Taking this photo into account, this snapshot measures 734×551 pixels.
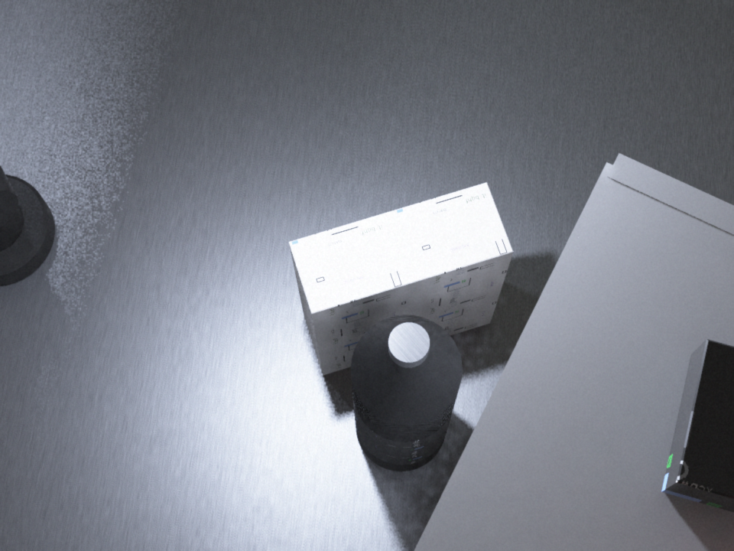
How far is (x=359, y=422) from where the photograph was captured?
1.030 meters

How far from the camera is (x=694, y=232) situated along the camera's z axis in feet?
1.922

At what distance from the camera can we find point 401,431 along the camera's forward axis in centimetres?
95.6

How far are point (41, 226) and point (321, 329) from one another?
0.344 meters

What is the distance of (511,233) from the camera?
4.012 ft

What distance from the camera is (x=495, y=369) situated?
117.8 centimetres

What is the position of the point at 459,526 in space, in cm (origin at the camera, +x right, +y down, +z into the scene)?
(4.2, 11.4, 54.2)

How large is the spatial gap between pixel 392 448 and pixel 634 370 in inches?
19.35

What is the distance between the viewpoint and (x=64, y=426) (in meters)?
1.163

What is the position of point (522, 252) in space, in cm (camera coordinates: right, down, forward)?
(15.8, -2.4, 121.6)

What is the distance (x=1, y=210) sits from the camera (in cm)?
108.5

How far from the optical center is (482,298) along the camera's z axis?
3.589 ft

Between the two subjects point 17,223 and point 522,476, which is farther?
point 17,223

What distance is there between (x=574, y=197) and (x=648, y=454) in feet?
2.320

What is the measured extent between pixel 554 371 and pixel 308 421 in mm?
624

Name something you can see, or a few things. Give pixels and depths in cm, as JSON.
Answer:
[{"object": "bottle", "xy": [404, 390], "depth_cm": 89.9}]

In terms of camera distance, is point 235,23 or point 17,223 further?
point 235,23

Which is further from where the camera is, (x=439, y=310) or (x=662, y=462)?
(x=439, y=310)
